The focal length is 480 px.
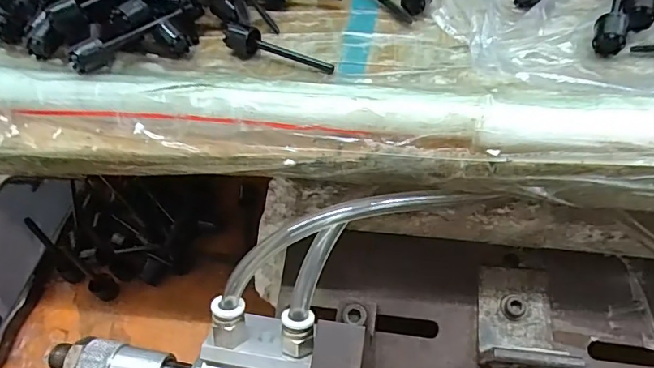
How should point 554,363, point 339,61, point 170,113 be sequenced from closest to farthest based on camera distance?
point 554,363 < point 170,113 < point 339,61

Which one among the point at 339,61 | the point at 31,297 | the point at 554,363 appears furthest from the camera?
the point at 31,297

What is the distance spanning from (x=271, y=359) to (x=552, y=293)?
0.484ft

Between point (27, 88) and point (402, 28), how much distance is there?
19.6cm

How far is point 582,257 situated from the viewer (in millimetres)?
256

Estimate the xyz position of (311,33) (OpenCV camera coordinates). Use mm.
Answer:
(-9, -84, 271)

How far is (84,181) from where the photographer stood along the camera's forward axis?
1.279ft

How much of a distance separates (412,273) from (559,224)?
9.1cm

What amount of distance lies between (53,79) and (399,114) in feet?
0.568

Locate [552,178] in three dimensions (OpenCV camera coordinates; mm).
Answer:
(92, -2, 197)

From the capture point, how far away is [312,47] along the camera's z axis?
261 mm

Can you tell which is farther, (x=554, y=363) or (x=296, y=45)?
(x=296, y=45)

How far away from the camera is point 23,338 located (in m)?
0.319

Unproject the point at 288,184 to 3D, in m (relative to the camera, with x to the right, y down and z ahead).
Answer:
(-0.025, 0.000, 0.310)

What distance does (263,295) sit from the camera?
21.4 cm

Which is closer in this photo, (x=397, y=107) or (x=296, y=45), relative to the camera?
(x=397, y=107)

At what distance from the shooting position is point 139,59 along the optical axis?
0.857ft

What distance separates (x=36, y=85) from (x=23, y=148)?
0.032 meters

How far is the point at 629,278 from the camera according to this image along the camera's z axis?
24.8 centimetres

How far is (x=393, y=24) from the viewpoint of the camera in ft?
0.884

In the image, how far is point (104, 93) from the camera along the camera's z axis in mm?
232

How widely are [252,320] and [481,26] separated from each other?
0.600 ft

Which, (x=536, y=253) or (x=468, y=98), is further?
(x=536, y=253)
